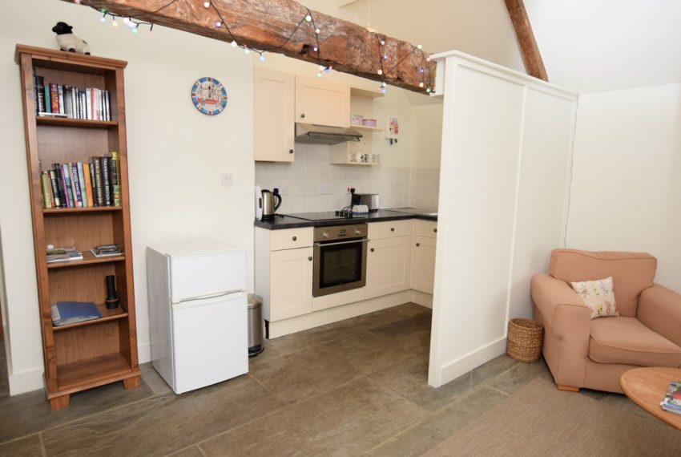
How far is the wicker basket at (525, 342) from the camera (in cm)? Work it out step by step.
Edges: (525, 318), (525, 362)
Real size ≈ 33.1 cm
Size in the image = 362 − 318 = 44 px
Focal length ≈ 420 px
Depth = focal length × real size ÷ size in the image = 420 × 33.1 ÷ 44 = 316.0 cm
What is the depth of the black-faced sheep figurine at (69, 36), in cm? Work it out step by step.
Edges: (58, 21), (89, 55)
Real size ≈ 24.8 cm
Size in the image = √((89 − 58)² + (55 − 21)²) = 46 px
Depth = focal length × real size ÷ size in the image = 420 × 24.8 ÷ 46 = 226.4 cm
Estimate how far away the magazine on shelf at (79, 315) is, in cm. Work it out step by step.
Edges: (51, 319), (100, 311)
Real size ≈ 29.2 cm
Size in the image = √((100 − 51)² + (319 − 311)²) = 50 px
Depth = focal length × real size ÷ size in the image = 420 × 29.2 ÷ 50 = 245.3 cm
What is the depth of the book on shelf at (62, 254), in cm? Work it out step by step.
Edges: (46, 254), (82, 254)
Real size ≈ 21.3 cm
Size in the image = 82 − 46 = 36 px
Depth = focal length × real size ÷ size in the image = 420 × 21.3 ÷ 36 = 248.5 cm
